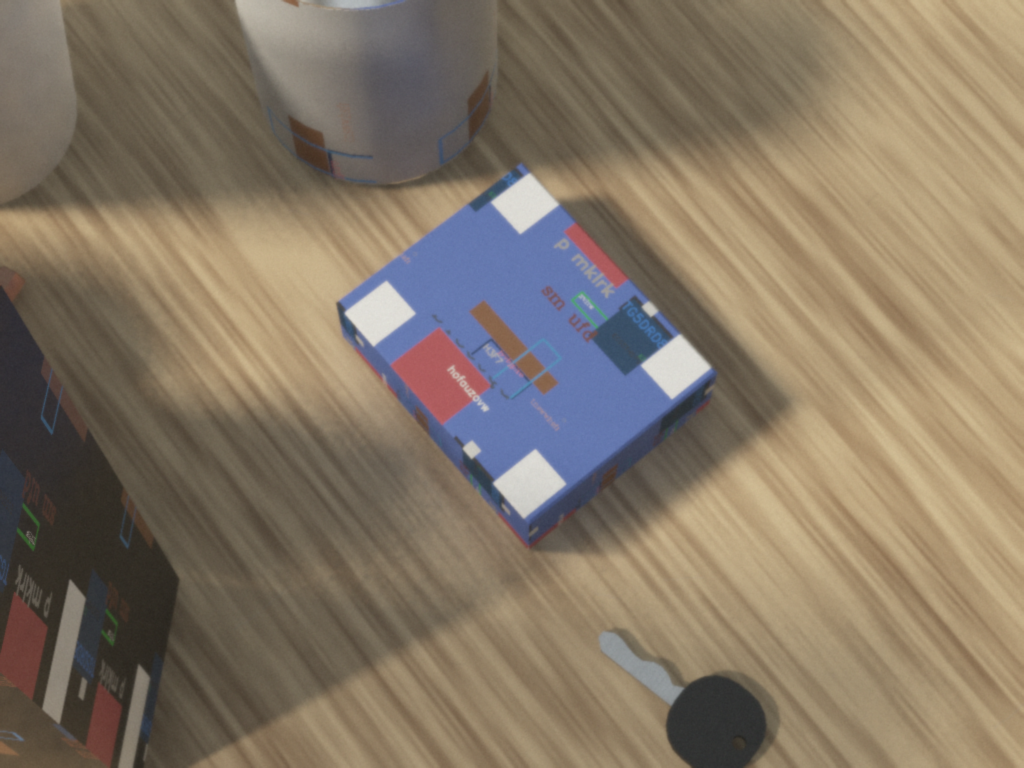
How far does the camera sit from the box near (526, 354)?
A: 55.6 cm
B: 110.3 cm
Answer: A
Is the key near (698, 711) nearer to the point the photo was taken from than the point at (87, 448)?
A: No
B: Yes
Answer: A
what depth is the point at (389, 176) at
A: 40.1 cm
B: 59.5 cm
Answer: B
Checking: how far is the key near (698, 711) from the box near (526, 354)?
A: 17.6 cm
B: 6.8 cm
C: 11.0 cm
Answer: C
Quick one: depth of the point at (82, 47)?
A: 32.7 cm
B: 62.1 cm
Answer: B
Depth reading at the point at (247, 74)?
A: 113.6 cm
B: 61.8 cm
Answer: B
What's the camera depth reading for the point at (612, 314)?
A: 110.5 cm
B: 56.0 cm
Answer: B
